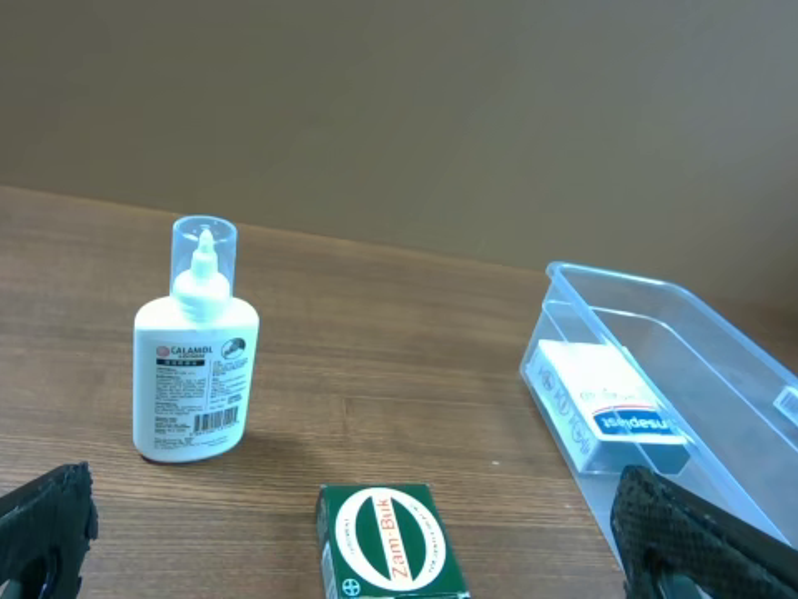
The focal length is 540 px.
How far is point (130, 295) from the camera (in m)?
0.443
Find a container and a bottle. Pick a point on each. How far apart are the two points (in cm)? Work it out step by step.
Container: pixel (755, 383), depth: about 37.6 cm
Bottle: pixel (198, 366), depth: about 27.3 cm
Offset in the image plane: about 36.1 cm
Depth offset = 37.6 - 27.3 = 10.3 cm
Straight-line distance = sqrt(offset in the image plane^2 + depth offset^2) = sqrt(36.1^2 + 10.3^2) = 37.5 cm
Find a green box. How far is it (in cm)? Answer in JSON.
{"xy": [393, 541], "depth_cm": 26.3}
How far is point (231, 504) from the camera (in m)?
0.293
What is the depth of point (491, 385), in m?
0.445
